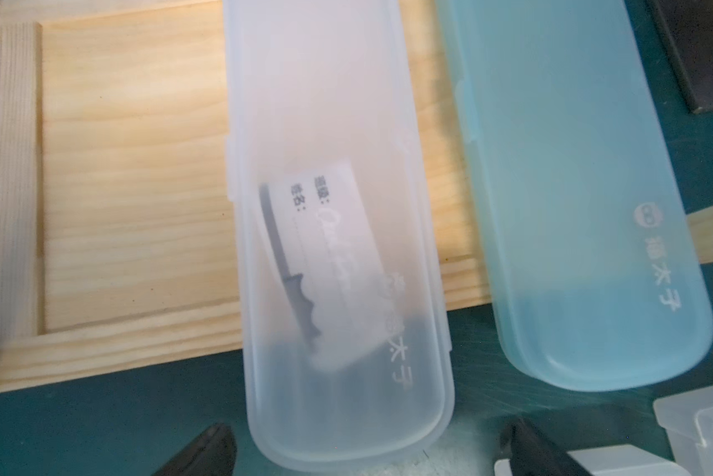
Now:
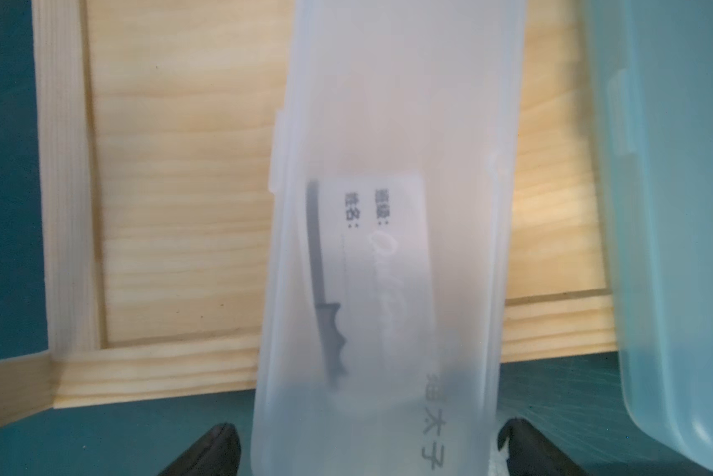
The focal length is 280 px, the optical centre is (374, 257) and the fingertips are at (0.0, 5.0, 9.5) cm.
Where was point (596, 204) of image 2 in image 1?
[465, 186]
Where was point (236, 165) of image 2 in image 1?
[169, 171]
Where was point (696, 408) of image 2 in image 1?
[545, 341]
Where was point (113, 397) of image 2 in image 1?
[48, 378]
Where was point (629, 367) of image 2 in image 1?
[499, 316]
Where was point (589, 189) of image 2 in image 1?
[459, 175]
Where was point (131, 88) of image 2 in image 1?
[78, 114]
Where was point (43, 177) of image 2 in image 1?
out of view
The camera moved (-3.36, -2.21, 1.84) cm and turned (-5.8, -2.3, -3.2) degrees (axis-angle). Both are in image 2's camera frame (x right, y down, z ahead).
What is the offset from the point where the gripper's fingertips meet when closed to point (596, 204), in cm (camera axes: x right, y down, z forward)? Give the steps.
In image 1: (465, 186)
Lens distortion: small
With the camera's turn undone = (465, 186) rotated by (5.8, 2.3, 3.2) degrees = (485, 159)
Shift in x = 485 - 596 = -111 px
Pixels from centre = 485 - 374 = 111 px
Depth = (focal length * move right - pixels from centre * move ahead) / shift = (280 * (-3.36) - 111 * 1.84) / (-111) = (-940.8 - 204.24) / (-111) = -1145.04 / (-111) = 10.3 cm
Right of the camera = (x - centre x) * depth / focal length = (596 - 374) * 10.3 / 280 = 8.2 cm
Down from the camera = (y - centre y) * depth / focal length = (204 - 257) * 10.3 / 280 = -1.9 cm
From the fingertips = (right, down, depth) - fingertips = (8.2, -1.9, 10.3) - (0.0, 5.0, 9.5) = (8.2, -6.9, 0.8) cm
Between the fingers? no
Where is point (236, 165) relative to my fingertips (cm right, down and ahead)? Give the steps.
In image 1: (169, 171)
Lens distortion: small
With the camera's turn undone = (169, 171) rotated by (5.8, 2.3, 3.2) degrees = (184, 131)
Shift in x = 184 - 236 = -52 px
Pixels from centre = 184 - 374 = -190 px
Depth = (focal length * move right - pixels from centre * move ahead) / shift = (280 * (-3.36) - (-190) * 1.84) / (-52) = (-940.8 - (-349.6)) / (-52) = -591.2 / (-52) = 11.4 cm
Right of the camera ~ -5.6 cm
Down from the camera ~ -3.5 cm
From the fingertips = (right, down, depth) - fingertips = (-5.6, -3.5, 11.4) - (0.0, 5.0, 9.5) = (-5.6, -8.5, 1.9) cm
Between the fingers? no
